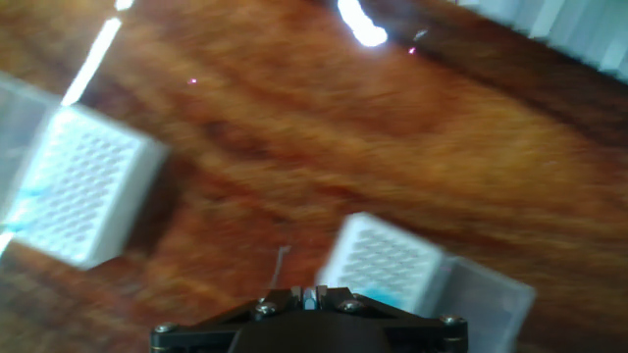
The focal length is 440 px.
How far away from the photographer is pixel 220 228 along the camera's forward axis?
44.5 centimetres

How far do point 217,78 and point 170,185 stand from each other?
0.12 m

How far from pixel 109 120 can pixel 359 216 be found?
26.9cm

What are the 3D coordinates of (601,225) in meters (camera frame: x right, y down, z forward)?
(0.287, 0.053, 0.448)

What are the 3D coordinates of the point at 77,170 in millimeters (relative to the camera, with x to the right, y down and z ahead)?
(-209, -2, 389)

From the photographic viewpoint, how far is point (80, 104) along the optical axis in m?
0.45

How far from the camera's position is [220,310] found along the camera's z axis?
442 millimetres

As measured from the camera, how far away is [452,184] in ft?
1.47

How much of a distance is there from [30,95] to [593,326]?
0.61 m

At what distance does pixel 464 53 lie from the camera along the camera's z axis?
45.2 centimetres

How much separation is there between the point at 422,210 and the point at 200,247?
22.6 centimetres

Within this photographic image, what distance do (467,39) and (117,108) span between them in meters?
0.36

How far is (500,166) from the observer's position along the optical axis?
17.68 inches

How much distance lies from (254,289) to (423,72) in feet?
0.91

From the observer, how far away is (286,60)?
0.45 meters

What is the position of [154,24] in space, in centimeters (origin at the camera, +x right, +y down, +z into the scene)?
(-16.5, -15.1, 45.2)

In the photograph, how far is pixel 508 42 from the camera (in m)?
0.45

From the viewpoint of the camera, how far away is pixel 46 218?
386 millimetres
